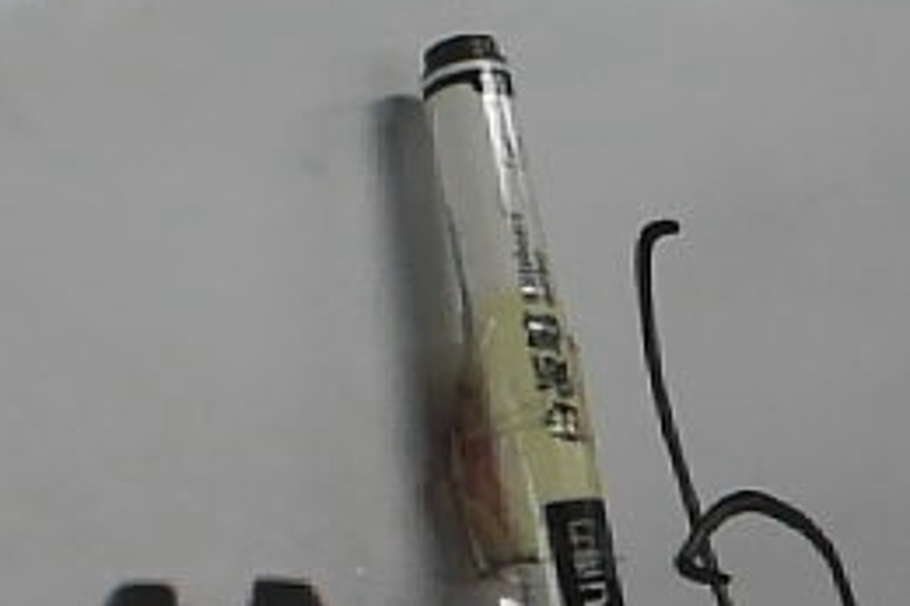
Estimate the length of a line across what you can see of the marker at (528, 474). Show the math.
Physical size ≈ 2.2 cm
Edge pixels: (459, 488), (596, 462)
Apparent size = sqrt((596 - 459)^2 + (488 - 462)^2) = 139 px
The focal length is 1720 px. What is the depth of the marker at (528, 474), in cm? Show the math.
Distance from the camera = focal length * physical size / apparent size = 1720 * 2.2 / 139 = 27.2 cm
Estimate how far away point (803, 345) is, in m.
0.331
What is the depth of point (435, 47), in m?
0.295
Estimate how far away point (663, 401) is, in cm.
30.8
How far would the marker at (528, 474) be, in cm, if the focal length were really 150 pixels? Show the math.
Distance from the camera = focal length * physical size / apparent size = 150 * 2.2 / 139 = 2.4 cm
